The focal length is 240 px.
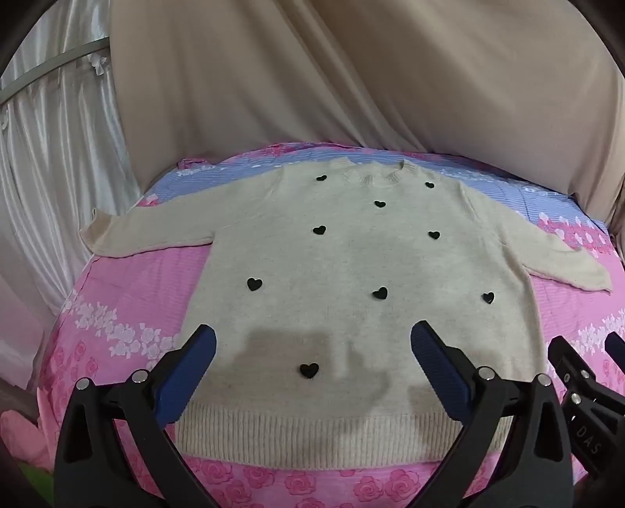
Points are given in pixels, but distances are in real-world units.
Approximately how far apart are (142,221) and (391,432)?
571 millimetres

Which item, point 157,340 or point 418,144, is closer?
point 157,340

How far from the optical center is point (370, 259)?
0.318m

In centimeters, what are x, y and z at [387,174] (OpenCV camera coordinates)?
(15.0, -16.2, 45.1)

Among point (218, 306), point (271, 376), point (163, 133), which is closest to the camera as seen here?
point (271, 376)

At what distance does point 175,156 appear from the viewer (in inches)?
22.29

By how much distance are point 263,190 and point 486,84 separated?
1.742ft

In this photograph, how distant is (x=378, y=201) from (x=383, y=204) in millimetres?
11

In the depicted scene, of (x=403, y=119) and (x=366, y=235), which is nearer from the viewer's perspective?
(x=366, y=235)

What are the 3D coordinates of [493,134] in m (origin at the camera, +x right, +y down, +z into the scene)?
(0.425, -0.285, 0.397)

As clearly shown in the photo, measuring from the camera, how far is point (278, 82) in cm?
44.4

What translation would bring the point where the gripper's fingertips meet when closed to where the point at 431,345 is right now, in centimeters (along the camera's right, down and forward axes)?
(5.3, 0.5, -3.8)

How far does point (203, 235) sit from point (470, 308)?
41.0cm

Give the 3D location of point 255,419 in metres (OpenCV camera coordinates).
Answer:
(-0.057, 0.164, 0.199)

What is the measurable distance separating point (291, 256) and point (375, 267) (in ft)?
0.377

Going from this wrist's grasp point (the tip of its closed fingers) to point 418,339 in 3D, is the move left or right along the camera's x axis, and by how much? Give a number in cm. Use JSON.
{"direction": "right", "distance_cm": 5.3}

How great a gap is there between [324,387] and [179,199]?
18.26 inches

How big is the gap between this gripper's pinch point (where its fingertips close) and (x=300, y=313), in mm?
149

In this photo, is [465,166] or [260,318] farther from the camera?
[465,166]

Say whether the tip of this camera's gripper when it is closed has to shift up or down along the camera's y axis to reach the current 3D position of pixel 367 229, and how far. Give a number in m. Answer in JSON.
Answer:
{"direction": "up", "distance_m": 0.072}

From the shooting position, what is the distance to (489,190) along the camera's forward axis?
483mm

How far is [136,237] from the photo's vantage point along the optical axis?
0.399 metres

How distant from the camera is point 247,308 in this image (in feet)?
0.928

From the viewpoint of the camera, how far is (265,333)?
0.261 m

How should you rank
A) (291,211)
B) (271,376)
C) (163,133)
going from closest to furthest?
(271,376) → (291,211) → (163,133)

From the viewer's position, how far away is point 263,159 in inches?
22.29

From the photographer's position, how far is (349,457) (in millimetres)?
170
